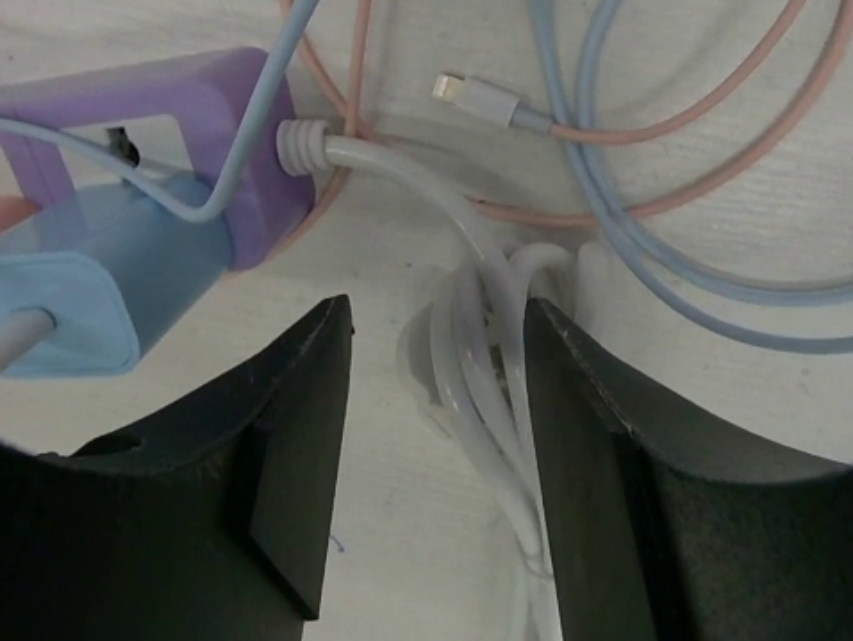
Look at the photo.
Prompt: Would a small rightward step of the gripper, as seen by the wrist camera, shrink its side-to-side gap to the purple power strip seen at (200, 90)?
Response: no

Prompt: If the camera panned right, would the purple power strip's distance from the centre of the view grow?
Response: yes

